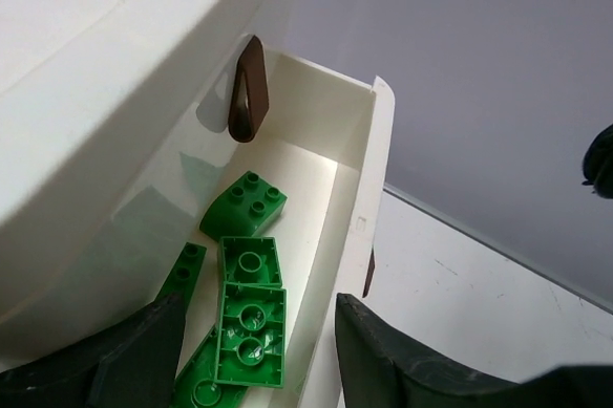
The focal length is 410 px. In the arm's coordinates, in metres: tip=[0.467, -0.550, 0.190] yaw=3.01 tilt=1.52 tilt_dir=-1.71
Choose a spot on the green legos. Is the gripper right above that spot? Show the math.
Green legos: pixel (251, 334)
Going straight down, the gripper lands at: (236, 358)
Gap right in the image ≈ 0.006 m
Gap up in the image ≈ 0.013 m
Image right, in the arm's axes = (cos(yaw), sin(yaw)) = (cos(3.01), sin(3.01)) = (-0.991, 0.131)
Image up, in the arm's axes = (-sin(yaw), cos(yaw)) = (-0.131, -0.991)
Move = gap right × image right + gap up × image up = 0.006 × (-0.991, 0.131) + 0.013 × (-0.131, -0.991) = (-0.008, -0.012) m
New position = tip + move = (0.467, -0.550) + (-0.008, -0.012) = (0.459, -0.562) m
Length of the move = √((-0.008)² + (-0.012)²) = 0.014 m
Lined up (within 0.02 m)? 0.014 < 0.02, so yes
